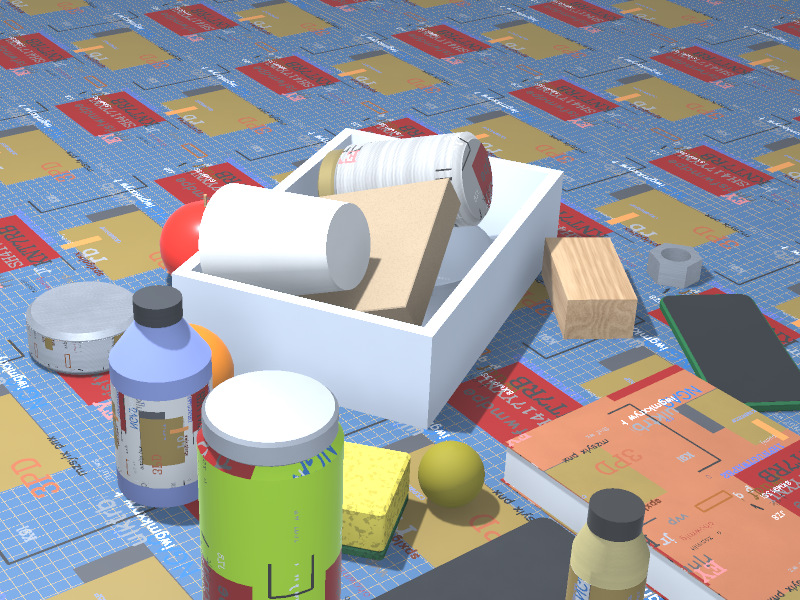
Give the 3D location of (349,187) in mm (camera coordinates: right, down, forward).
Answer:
(-40, -89, 1154)

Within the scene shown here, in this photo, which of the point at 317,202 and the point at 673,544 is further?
the point at 317,202

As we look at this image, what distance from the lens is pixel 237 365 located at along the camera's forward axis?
41.35 inches

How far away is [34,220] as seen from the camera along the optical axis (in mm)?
1265

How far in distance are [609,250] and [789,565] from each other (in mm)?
389

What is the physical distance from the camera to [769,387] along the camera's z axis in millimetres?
1058

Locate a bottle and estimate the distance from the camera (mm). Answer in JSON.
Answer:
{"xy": [610, 549], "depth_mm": 773}

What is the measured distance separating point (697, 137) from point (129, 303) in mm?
670

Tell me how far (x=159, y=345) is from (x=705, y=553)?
0.348 m

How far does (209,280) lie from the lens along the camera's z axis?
1.029 meters

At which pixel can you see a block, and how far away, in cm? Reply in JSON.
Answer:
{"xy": [588, 288], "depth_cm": 112.2}

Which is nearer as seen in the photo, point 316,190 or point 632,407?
point 632,407

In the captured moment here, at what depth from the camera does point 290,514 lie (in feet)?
2.449

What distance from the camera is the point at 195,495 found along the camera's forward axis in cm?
92.8

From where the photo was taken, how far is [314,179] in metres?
1.214

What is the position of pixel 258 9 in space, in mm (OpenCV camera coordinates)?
(-174, -357, 1785)

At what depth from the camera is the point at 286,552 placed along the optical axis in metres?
0.758

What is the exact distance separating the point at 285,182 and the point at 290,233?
0.581 ft
